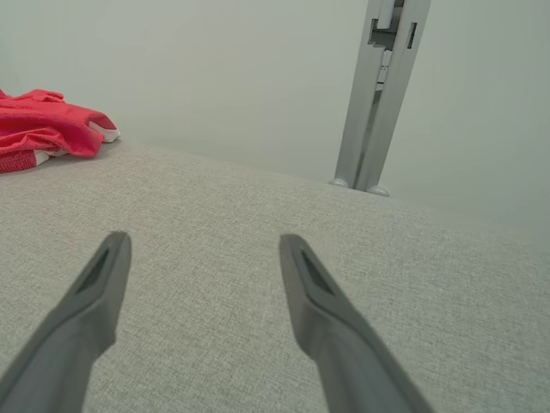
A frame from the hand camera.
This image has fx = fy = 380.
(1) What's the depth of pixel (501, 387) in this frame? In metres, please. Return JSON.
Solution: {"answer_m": 0.223}
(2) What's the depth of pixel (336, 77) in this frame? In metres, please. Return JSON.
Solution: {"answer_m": 0.650}
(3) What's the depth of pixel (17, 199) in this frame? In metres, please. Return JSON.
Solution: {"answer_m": 0.326}
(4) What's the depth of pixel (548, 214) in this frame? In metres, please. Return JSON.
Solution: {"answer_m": 0.659}
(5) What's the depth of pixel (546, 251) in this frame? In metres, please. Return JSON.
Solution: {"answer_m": 0.354}
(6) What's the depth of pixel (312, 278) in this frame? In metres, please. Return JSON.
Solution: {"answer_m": 0.094}
